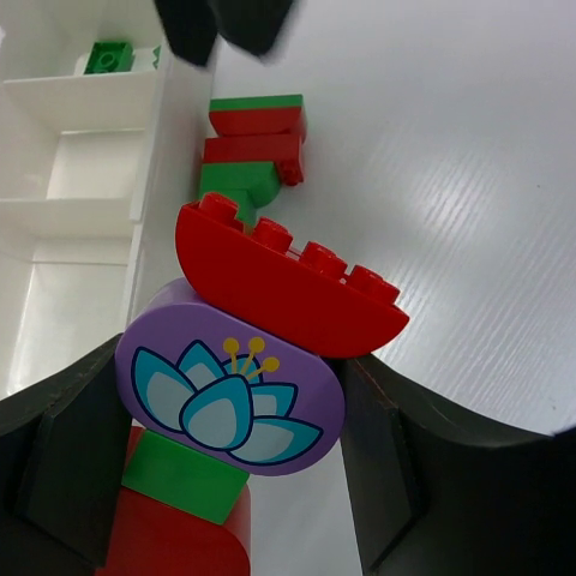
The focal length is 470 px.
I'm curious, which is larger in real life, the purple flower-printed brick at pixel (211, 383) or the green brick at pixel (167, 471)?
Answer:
the purple flower-printed brick
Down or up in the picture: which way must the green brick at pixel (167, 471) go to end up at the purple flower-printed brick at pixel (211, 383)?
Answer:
up
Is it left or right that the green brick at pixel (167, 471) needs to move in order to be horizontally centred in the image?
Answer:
right
